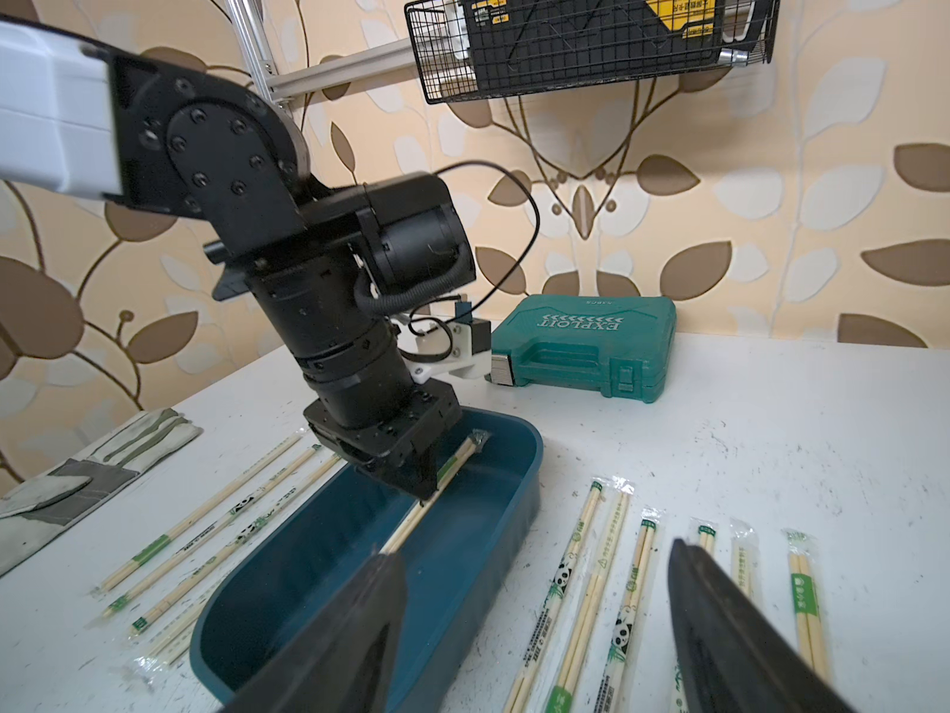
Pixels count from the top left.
Q: On which side, left or right, of the fingers is the smooth plastic tray @ <462, 548>? Answer in JSON.
A: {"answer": "left"}
Q: does the gripper need to shift left to line up with the green tool case @ <576, 343>
Answer in JSON.
A: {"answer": false}
Q: Still short of the smooth plastic tray @ <462, 548> after the jaws advance 9.2 centimeters straight ahead? Answer in JSON.
A: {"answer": true}
Q: Quick one: depth of the green tool case @ <576, 343>, in cm? Answer in JSON.
A: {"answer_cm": 51.0}
